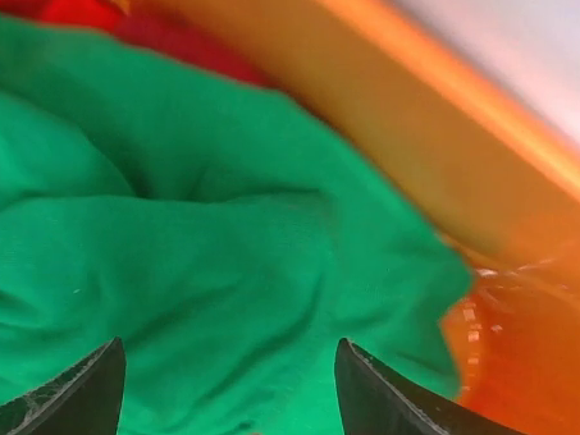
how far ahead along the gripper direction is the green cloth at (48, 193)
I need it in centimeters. I'd say 4.3 centimeters.
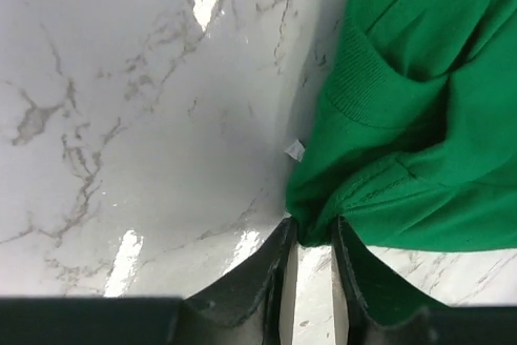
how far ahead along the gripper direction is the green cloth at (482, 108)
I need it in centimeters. I'd say 3.9 centimeters.
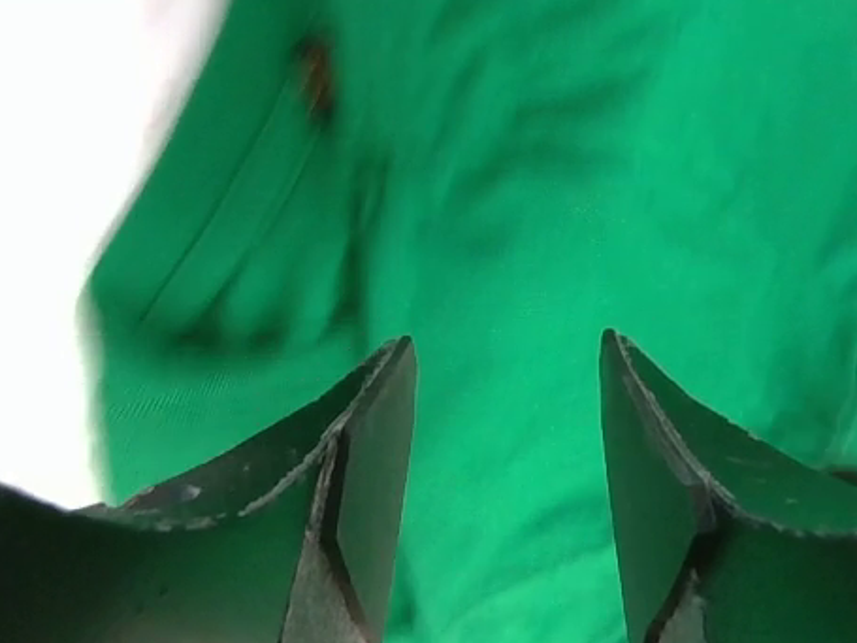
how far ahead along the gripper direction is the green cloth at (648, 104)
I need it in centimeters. I'd say 7.2 centimeters.
